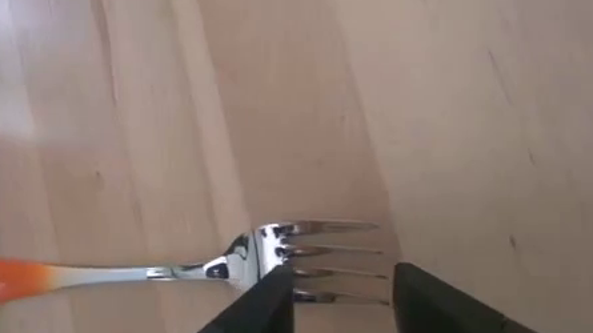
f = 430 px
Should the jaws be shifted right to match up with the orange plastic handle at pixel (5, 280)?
No
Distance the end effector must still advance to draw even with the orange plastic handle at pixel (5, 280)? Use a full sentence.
Counting only the direction the gripper points, the orange plastic handle at pixel (5, 280) is ahead of the jaw tips by 7 cm.
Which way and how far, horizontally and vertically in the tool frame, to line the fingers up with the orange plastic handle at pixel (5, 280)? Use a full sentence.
To line the gripper up with the orange plastic handle at pixel (5, 280) in its own frame, it should move 14 cm to the left and 4 cm down.
